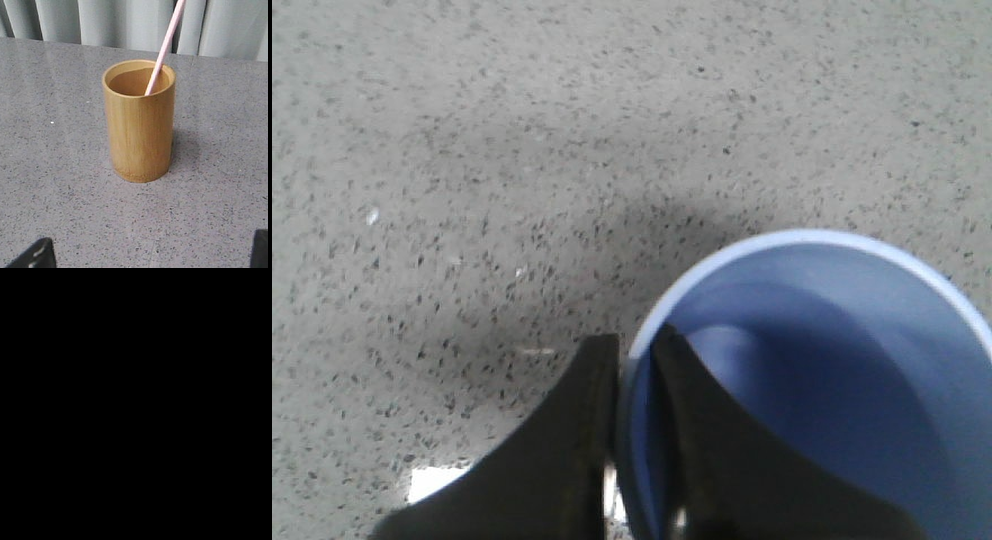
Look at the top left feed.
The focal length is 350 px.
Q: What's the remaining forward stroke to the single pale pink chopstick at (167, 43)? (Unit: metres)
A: ~0.323 metres.
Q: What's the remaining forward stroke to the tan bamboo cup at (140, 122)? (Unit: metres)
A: ~0.270 metres.
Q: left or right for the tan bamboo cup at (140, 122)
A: Left.
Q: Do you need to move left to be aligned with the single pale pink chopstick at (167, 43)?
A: No.
